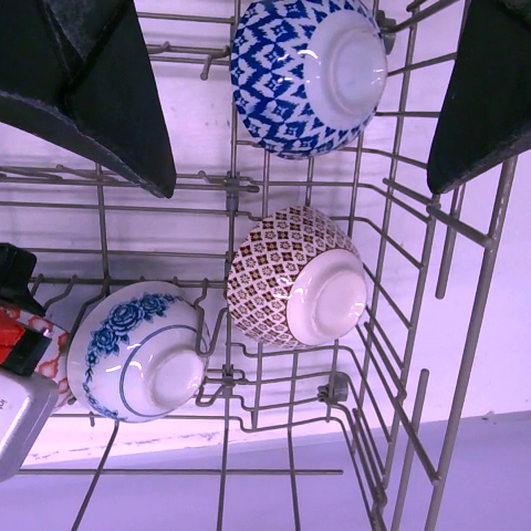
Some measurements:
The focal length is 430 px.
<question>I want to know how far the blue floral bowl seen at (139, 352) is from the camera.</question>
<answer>The camera is 11.9 inches from the blue floral bowl seen at (139, 352).</answer>
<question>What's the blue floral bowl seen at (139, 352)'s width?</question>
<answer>My estimate is 3.8 inches.</answer>
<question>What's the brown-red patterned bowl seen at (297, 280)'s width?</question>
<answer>3.4 inches, roughly.</answer>
